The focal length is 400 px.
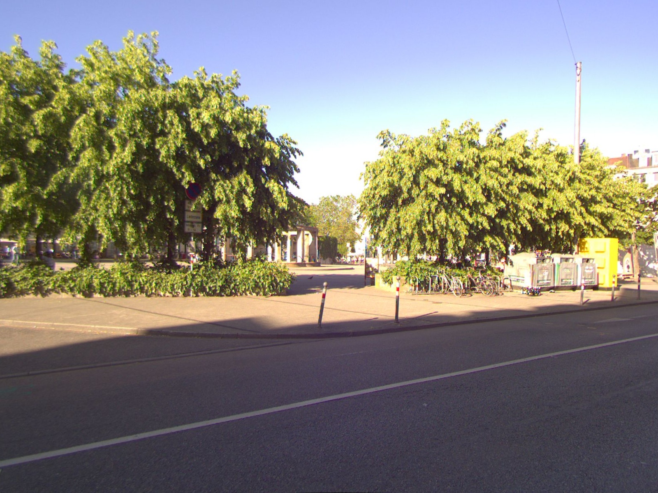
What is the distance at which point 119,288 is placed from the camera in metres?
13.2

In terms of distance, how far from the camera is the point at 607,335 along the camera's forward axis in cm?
759

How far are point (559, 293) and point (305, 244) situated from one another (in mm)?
28153

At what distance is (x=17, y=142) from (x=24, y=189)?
1467 mm

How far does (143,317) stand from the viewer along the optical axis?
359 inches

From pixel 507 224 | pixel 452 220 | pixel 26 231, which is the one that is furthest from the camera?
pixel 507 224

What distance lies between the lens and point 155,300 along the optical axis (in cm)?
1203

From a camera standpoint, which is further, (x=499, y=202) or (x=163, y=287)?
(x=499, y=202)

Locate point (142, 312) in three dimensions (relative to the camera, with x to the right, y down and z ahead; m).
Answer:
(-4.48, 1.53, 9.86)

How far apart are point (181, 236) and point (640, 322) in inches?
538

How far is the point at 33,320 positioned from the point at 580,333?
11.3 metres

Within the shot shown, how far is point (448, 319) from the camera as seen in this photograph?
985cm

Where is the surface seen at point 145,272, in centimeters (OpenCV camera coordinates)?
(-595, 81, 1337)

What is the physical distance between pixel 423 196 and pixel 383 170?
2000 mm

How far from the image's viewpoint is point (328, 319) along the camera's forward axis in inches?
377

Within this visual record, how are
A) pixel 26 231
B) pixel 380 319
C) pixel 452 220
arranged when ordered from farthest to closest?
pixel 452 220, pixel 26 231, pixel 380 319

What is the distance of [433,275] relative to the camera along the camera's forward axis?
52.1 ft

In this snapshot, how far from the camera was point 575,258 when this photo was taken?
18.1 meters

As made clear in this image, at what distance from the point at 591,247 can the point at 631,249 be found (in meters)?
15.0

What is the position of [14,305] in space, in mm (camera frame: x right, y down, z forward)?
(-7944, 1430, 10499)

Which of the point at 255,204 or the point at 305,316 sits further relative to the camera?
the point at 255,204

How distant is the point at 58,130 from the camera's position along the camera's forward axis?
11.8 meters

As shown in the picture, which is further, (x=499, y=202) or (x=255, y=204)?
(x=499, y=202)
